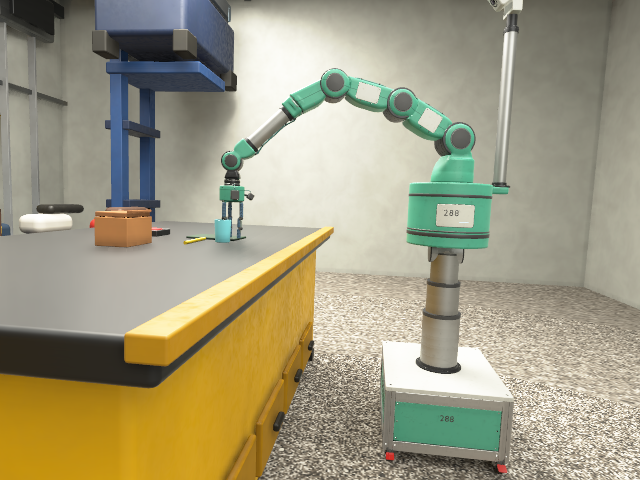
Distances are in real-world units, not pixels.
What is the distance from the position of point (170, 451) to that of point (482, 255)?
18.231 feet

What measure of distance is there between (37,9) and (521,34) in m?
6.25

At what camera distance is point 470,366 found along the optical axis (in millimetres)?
1855

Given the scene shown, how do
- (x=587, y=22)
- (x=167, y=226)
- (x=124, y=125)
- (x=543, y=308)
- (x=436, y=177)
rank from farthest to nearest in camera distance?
(x=587, y=22) → (x=124, y=125) → (x=543, y=308) → (x=167, y=226) → (x=436, y=177)

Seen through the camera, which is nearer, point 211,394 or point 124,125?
point 211,394

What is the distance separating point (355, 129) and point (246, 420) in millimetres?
5028

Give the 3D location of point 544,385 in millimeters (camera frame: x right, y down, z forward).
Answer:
(1318, 854, 2439)

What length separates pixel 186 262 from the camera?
1.14 metres

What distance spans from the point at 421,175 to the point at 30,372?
18.256ft

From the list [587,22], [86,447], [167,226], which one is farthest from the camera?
[587,22]

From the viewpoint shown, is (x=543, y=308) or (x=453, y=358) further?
(x=543, y=308)

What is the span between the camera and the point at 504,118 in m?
1.74

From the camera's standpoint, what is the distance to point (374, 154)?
5.77 m

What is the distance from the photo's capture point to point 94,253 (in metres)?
1.24

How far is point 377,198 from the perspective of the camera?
581.9 cm

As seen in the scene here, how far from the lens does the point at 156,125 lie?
6.12 m

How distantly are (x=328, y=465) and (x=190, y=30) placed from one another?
421.3 centimetres

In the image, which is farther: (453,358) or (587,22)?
(587,22)

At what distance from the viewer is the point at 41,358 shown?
54.9cm

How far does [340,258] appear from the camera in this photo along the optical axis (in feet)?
19.56

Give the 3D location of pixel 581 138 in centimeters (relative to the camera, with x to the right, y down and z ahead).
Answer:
(341.3, -132.5, 542.3)

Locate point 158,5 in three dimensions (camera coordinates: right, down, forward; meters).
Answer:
(-1.609, -2.336, 4.138)

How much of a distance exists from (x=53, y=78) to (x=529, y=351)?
700.2 centimetres
